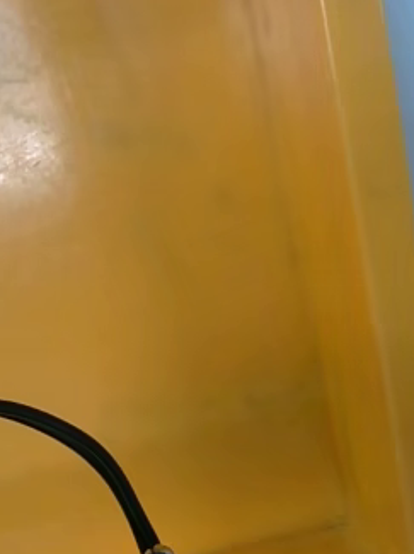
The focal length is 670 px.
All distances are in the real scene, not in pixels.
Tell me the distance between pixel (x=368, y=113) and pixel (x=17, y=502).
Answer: 19.1 cm
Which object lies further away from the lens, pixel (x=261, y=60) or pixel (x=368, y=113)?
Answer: pixel (x=261, y=60)
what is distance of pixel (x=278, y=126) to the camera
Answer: 23.1 cm
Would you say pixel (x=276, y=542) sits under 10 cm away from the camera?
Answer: no
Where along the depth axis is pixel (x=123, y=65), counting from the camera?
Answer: 22.4 cm
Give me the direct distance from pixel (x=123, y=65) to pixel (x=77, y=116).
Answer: 2.3 cm
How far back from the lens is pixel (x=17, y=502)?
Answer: 25.4 cm
